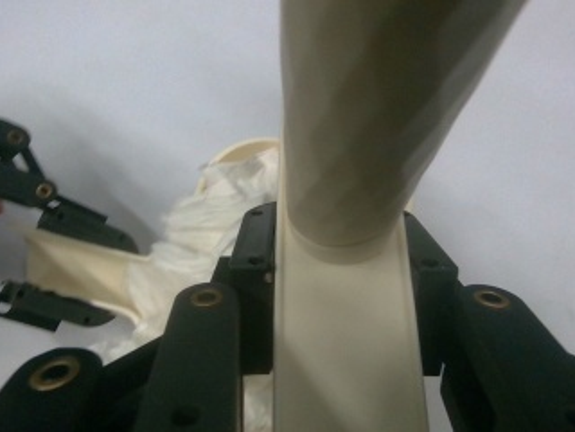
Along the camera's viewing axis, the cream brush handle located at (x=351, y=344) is 7.2 centimetres out.
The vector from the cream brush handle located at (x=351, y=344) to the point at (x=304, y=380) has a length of 1.1 centimetres.
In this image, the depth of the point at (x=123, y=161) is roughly 23.5 centimetres.
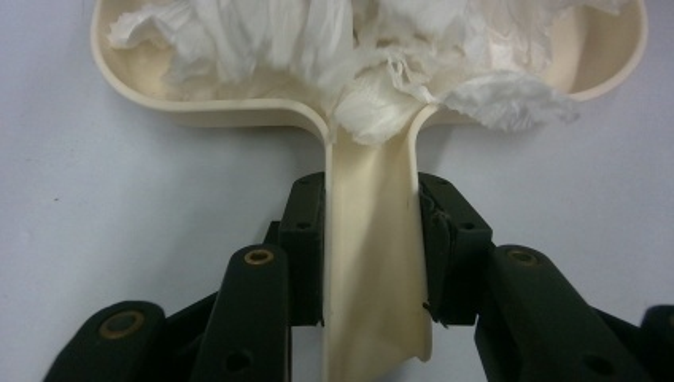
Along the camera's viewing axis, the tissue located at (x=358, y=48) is 9.1 centimetres out.
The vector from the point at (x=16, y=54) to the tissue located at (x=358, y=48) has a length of 14.0 centimetres.
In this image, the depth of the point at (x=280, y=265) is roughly 6.4 centimetres.
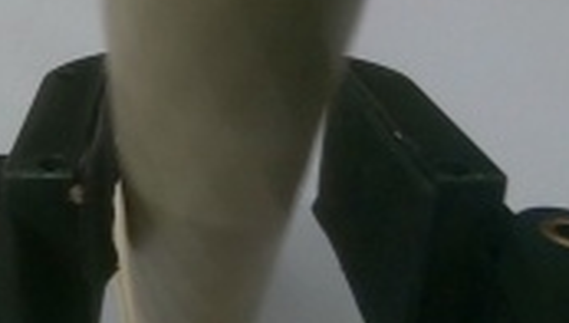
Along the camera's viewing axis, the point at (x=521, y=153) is 28.4 centimetres out.
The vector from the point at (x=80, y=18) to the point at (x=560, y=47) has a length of 20.1 centimetres.
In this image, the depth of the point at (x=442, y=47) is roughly 31.0 centimetres.
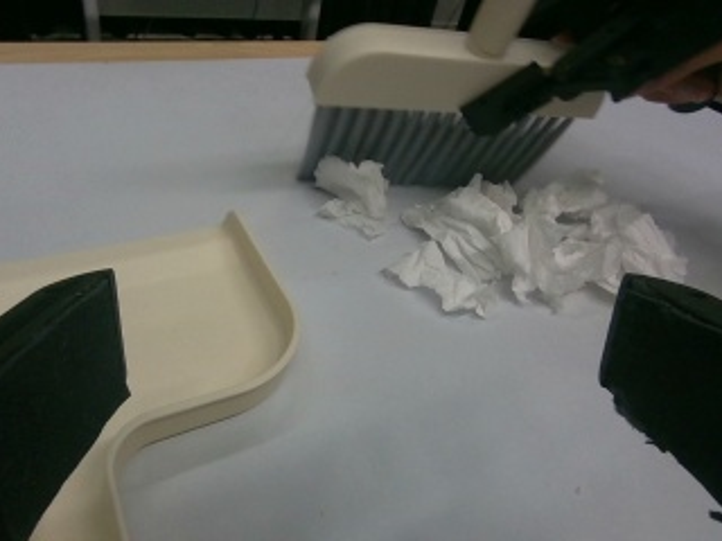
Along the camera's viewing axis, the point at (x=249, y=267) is 21.9 centimetres out.
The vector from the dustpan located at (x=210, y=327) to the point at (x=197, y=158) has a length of 13.2 centimetres.
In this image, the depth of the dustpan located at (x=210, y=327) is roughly 19.4 centimetres.
